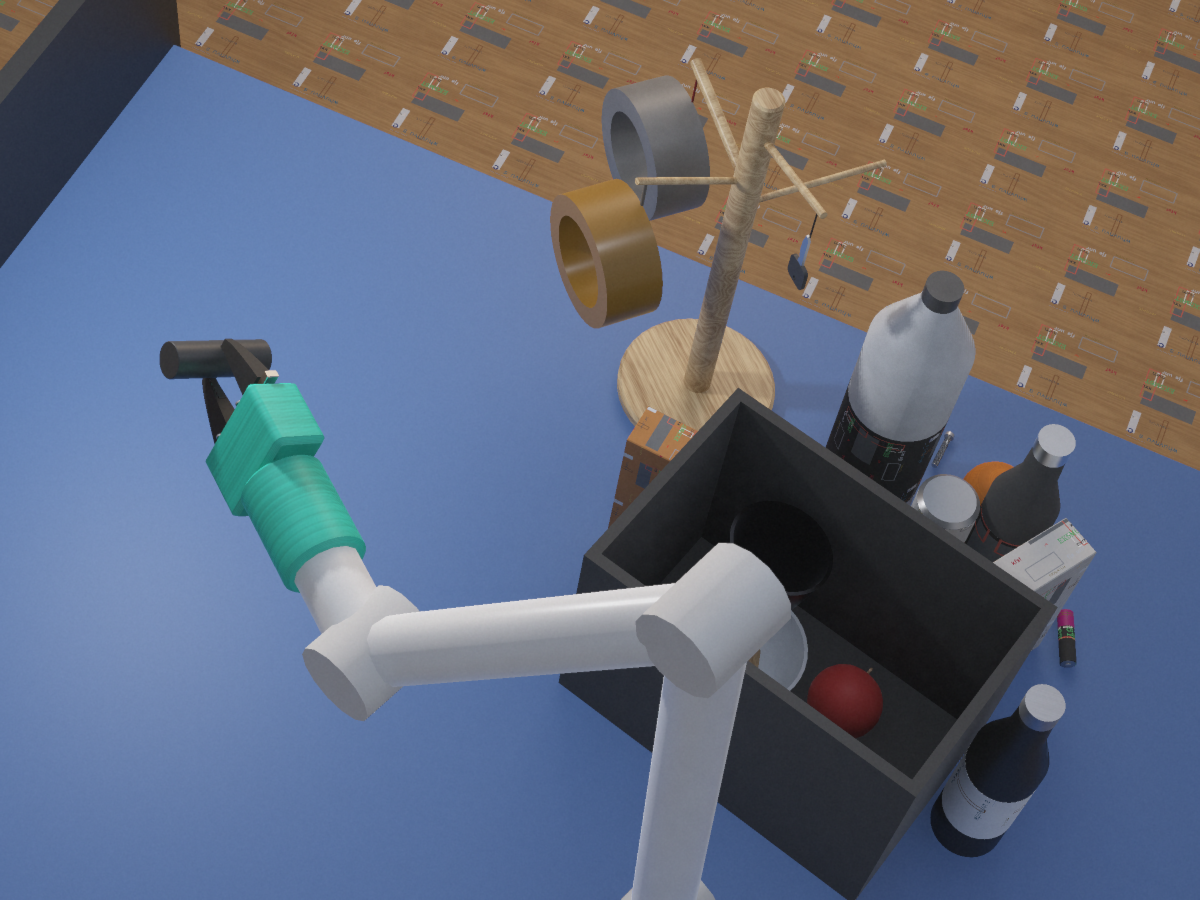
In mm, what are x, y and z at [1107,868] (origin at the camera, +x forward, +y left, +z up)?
(1720, -414, -342)

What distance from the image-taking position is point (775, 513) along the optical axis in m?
1.70

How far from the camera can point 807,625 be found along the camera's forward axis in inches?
71.15

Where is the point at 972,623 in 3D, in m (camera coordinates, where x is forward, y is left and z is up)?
(1.662, -0.294, -0.137)

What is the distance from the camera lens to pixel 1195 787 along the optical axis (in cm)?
176.7

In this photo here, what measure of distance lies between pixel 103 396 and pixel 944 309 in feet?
2.44

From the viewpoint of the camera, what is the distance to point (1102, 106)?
3227 millimetres

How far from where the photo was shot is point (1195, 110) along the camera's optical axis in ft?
10.64

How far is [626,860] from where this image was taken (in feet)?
5.52

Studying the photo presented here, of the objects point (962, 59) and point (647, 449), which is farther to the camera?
point (962, 59)

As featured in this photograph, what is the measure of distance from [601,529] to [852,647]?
0.786ft

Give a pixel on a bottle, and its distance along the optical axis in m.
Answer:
(997,775), 1.592 m

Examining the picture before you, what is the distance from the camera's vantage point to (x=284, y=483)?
1389mm

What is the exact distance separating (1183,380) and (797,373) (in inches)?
47.28

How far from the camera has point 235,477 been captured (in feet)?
4.69

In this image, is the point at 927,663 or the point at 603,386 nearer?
the point at 927,663

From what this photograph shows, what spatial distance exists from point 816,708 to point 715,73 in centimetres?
165.5

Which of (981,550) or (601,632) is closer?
(601,632)
